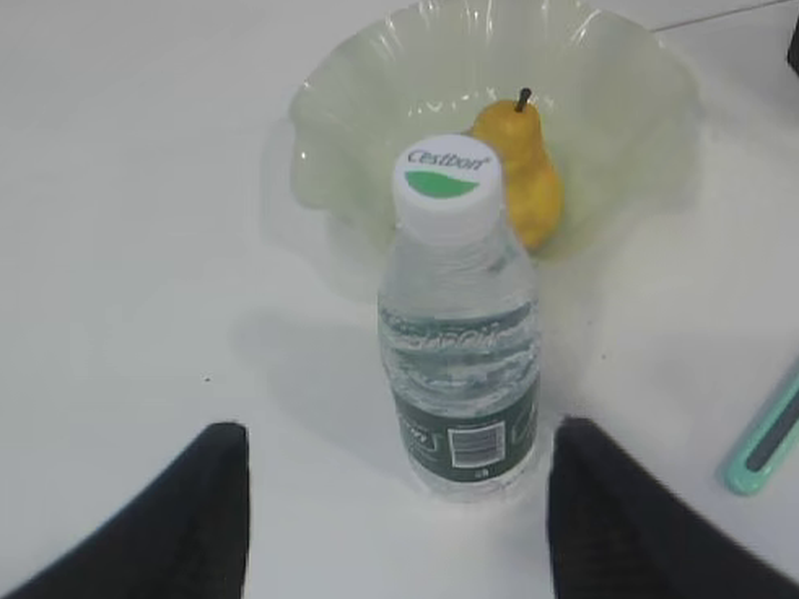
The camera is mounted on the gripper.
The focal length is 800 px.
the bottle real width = 2.1 inches
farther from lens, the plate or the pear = the plate
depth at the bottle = 10.2 inches
